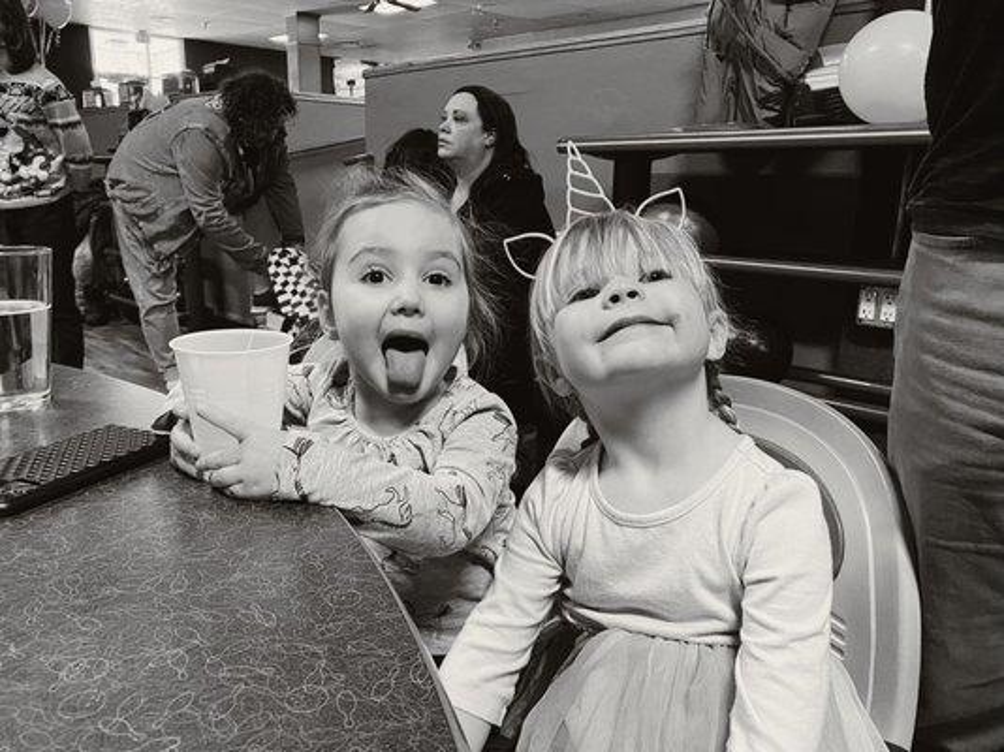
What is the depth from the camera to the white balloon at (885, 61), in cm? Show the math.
Opposite edges: (890, 12), (890, 125)
Actual size across the line of sight: about 30.2 cm
Apparent size = 125 - 12 = 113 px
Focal length: about 810 px
Depth = focal length * actual size / apparent size = 810 * 30.2 / 113 = 216.5 cm
